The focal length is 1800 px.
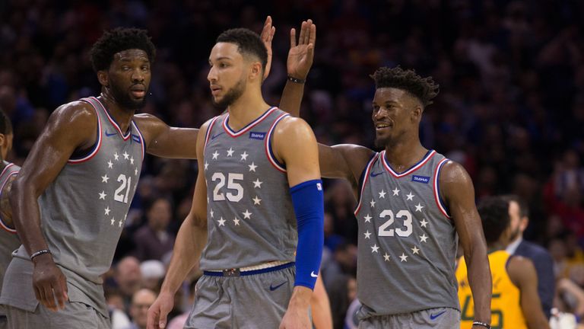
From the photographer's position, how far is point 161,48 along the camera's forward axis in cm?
2984

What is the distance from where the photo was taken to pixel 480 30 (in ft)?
102

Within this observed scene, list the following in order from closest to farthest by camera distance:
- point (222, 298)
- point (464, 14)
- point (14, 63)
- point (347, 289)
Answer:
point (222, 298), point (347, 289), point (14, 63), point (464, 14)

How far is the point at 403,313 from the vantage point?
415 inches

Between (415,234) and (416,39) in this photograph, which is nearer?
(415,234)

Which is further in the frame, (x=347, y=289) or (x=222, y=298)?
(x=347, y=289)

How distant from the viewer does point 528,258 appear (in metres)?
14.5

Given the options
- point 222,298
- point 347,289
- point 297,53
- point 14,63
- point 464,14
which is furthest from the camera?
point 464,14

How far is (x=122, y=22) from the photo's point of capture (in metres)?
29.7

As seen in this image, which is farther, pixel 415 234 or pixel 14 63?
pixel 14 63

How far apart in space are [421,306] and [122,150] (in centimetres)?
198

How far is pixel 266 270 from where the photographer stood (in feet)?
31.6

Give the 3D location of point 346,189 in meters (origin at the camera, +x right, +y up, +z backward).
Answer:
(0.72, -0.33, -23.77)

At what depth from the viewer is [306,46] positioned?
11.7 meters

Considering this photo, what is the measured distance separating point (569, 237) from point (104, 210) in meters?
14.2

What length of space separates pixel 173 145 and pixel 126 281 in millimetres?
7471

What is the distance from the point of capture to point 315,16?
31.6 metres

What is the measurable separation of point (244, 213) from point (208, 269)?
15.8 inches

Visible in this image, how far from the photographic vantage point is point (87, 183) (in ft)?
33.5

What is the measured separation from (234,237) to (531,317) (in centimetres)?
381

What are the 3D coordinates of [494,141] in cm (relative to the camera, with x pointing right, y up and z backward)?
(302, 35, -2689)

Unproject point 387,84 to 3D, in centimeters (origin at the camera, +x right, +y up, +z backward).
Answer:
(59, 49, -1122)

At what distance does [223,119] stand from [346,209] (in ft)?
43.7
